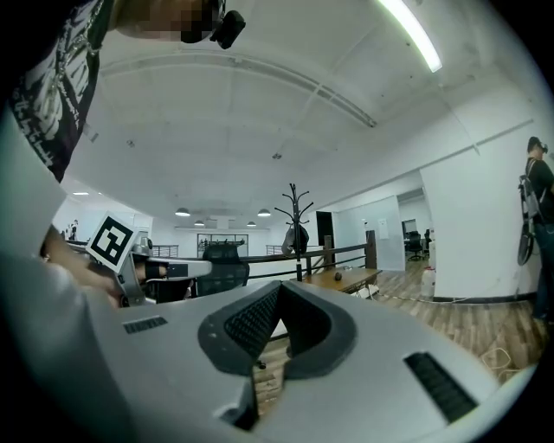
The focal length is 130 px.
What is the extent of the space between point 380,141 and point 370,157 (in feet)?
1.299

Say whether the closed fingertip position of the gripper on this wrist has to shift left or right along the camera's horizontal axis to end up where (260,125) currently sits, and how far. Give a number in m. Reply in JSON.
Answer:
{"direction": "left", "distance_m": 0.429}

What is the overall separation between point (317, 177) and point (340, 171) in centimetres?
91.3

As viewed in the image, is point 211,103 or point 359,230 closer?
point 211,103

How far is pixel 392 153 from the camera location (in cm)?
186.4

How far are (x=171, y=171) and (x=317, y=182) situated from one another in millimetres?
4655

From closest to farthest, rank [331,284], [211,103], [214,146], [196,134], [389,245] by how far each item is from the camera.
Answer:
[331,284] → [211,103] → [196,134] → [214,146] → [389,245]

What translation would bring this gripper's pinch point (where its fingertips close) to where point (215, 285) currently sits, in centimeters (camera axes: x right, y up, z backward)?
(-58.6, -57.1, -93.8)

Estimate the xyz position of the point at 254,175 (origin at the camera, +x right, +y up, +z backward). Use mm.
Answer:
(-899, 1447, -4332)

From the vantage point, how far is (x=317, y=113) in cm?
220.4

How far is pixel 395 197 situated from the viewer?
132.79 inches

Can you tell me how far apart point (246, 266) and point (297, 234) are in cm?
55.2

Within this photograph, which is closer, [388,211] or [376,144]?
[376,144]

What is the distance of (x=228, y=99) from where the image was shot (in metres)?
1.834

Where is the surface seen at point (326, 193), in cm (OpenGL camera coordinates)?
(128.6, 68.2, -357.5)

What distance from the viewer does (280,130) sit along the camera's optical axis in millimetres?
2645

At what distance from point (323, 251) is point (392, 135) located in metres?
2.543

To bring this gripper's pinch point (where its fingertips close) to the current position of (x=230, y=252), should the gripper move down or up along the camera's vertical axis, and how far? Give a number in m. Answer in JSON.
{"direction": "down", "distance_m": 0.268}

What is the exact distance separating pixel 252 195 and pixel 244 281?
490.6cm

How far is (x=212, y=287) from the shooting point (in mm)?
1038

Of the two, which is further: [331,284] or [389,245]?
[389,245]

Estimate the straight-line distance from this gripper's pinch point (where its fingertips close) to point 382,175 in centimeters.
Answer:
292.7

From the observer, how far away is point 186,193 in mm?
4670

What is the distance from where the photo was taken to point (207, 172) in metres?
3.818

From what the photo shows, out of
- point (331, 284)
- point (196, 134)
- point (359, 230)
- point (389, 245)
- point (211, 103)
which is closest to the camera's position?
point (331, 284)

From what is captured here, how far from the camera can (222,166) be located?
3690mm

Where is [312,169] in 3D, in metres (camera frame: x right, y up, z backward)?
(1.036, 1.584, -4.103)
